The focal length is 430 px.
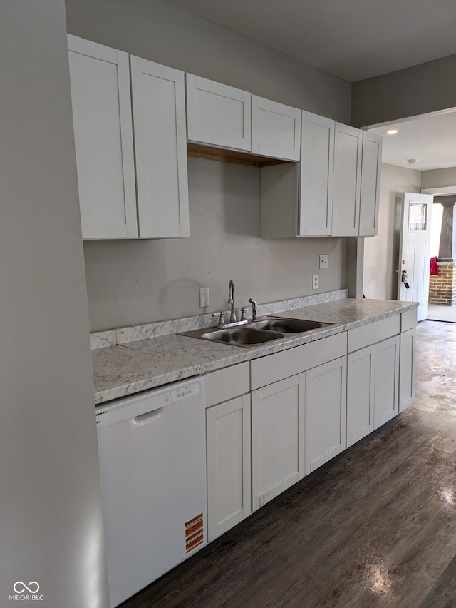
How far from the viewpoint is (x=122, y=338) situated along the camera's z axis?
2.21 metres

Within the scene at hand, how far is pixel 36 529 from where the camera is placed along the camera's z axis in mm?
1161

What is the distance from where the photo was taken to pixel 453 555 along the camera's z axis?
1969 millimetres

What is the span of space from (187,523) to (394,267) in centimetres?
660

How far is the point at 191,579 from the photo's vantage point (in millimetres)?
1853

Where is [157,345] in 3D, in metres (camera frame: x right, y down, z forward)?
(-0.35, 0.21, 2.17)

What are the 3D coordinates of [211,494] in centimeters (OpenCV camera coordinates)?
(-7, 84, 192)

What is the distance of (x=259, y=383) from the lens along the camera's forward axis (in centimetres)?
211

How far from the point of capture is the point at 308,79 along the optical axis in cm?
323

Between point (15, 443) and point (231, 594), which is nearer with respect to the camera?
point (15, 443)

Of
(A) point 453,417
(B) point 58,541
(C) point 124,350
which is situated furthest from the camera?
(A) point 453,417

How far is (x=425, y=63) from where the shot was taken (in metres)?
3.18

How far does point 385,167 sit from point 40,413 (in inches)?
273

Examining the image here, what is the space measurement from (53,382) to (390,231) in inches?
275

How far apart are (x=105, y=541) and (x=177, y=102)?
1.84 metres

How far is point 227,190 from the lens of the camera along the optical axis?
274 centimetres

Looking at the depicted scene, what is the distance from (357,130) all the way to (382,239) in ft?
13.7

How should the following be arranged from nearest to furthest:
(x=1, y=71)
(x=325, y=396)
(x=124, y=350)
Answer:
(x=1, y=71), (x=124, y=350), (x=325, y=396)

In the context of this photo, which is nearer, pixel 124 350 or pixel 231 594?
pixel 231 594

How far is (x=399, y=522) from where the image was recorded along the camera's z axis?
7.27ft

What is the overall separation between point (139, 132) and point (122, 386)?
109 cm

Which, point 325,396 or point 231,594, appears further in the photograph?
point 325,396

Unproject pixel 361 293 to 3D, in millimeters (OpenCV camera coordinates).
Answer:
(1222, -95, 3975)
